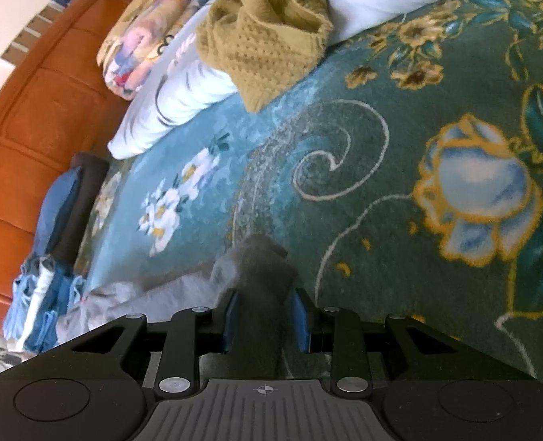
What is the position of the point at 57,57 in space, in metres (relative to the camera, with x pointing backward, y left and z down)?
(-0.913, 0.923, -0.724)

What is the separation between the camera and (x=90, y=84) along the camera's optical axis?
101.5 cm

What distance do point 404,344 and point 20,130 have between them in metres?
1.314

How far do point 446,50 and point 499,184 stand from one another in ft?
0.370

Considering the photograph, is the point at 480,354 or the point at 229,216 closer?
the point at 480,354

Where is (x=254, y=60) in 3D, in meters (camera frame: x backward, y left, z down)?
(-0.273, 0.016, -0.162)

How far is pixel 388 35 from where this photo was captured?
207 mm

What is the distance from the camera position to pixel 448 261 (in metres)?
0.120

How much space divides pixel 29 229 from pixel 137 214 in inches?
28.71

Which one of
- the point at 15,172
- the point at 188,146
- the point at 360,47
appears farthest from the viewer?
the point at 15,172

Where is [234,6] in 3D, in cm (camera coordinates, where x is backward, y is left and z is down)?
(-31.4, 4.6, -27.8)

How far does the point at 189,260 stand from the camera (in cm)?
29.1

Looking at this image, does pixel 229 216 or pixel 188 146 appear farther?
pixel 188 146

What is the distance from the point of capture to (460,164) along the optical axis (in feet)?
0.435

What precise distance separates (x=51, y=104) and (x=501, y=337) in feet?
4.511

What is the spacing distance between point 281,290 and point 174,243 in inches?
8.31

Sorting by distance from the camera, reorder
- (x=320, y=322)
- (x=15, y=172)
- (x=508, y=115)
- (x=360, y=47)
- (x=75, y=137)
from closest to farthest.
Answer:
(x=320, y=322)
(x=508, y=115)
(x=360, y=47)
(x=15, y=172)
(x=75, y=137)

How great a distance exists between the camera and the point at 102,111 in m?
1.057

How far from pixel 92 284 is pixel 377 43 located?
656 mm

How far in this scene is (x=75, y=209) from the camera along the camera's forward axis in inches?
31.89

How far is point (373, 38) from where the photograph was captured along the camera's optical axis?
0.723 ft

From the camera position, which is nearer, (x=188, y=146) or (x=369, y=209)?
(x=369, y=209)

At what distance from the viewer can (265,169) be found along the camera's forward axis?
255 millimetres
